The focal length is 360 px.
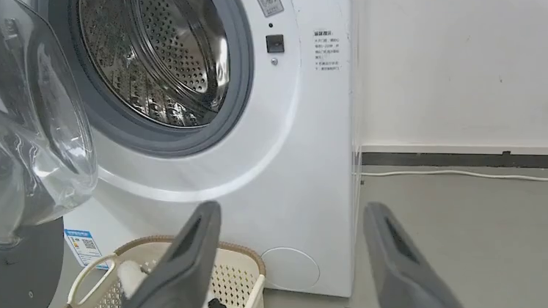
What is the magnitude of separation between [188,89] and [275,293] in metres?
0.418

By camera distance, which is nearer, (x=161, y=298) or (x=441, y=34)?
(x=161, y=298)

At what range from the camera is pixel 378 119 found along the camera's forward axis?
1.012 m

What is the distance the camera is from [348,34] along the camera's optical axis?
0.424m

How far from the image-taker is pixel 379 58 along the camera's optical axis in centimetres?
93.8

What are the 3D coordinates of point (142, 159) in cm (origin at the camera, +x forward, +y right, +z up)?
(61.8, -22.3, -1.0)

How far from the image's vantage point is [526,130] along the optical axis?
0.927m

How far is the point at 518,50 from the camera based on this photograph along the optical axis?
2.792 ft

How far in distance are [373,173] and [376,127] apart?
5.25 inches

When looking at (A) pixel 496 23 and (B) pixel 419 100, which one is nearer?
(A) pixel 496 23

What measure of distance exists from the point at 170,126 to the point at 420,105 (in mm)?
669

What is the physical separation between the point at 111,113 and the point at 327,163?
1.230 ft

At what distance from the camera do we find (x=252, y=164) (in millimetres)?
559

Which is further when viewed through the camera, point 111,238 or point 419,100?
point 419,100

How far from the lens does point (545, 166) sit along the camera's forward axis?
0.949 metres

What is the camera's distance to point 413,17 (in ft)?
2.873

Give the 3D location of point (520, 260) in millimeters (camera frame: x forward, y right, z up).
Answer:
(696, 500, -215)

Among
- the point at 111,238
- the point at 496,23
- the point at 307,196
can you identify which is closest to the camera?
the point at 307,196

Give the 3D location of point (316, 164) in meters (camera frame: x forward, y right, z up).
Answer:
(0.514, 0.060, -0.015)

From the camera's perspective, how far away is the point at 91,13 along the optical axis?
23.72 inches

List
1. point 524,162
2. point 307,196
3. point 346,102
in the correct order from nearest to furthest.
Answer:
point 346,102, point 307,196, point 524,162

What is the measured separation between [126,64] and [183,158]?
182 mm

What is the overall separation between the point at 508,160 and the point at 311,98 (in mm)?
775
